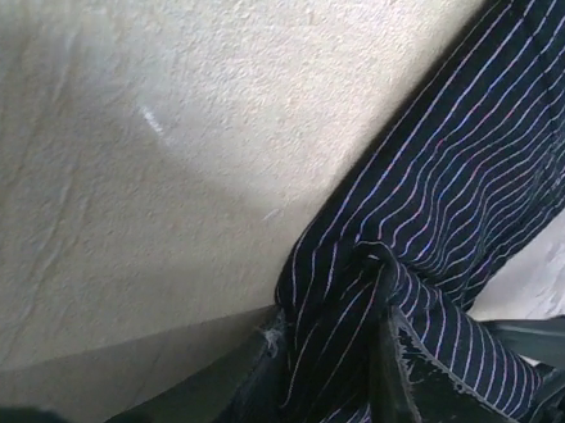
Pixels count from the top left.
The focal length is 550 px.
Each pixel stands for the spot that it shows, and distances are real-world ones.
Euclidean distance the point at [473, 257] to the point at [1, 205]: 6 inches
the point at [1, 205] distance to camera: 4 inches
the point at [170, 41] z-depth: 4 inches
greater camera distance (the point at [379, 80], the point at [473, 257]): the point at [473, 257]
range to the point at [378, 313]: 6 inches
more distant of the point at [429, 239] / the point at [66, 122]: the point at [429, 239]
